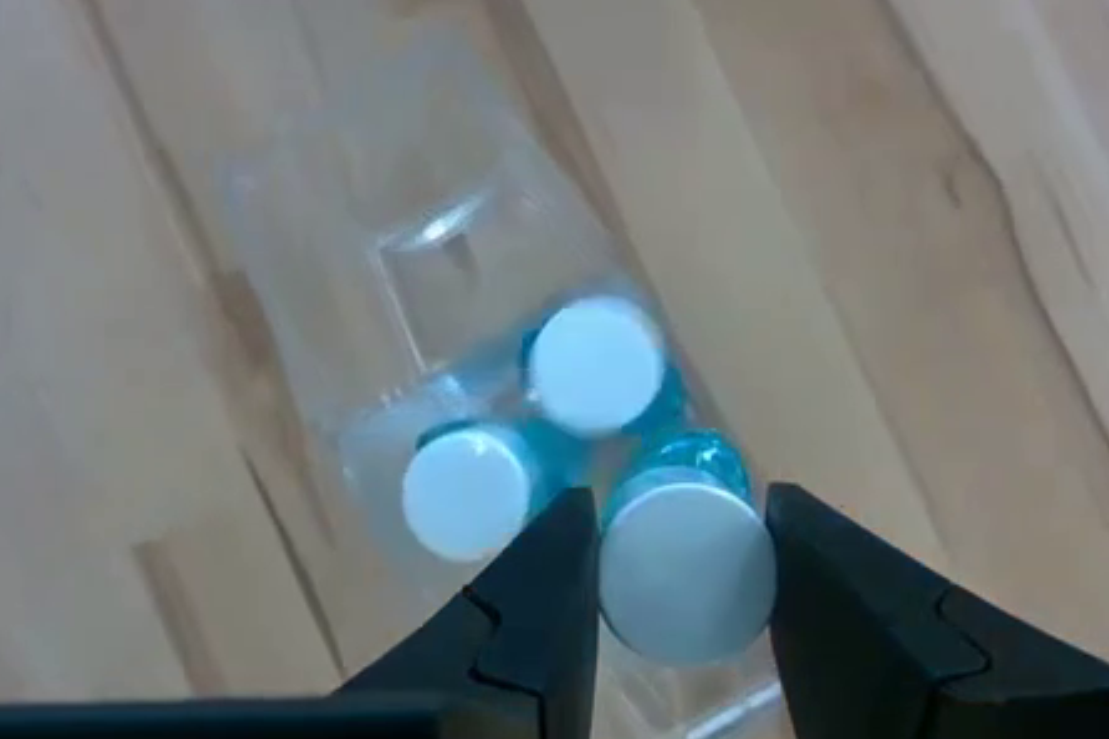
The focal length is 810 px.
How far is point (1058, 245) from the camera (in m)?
0.23
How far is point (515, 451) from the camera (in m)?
0.16
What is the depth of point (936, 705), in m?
0.06
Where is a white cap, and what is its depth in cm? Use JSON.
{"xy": [598, 359], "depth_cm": 15.6}
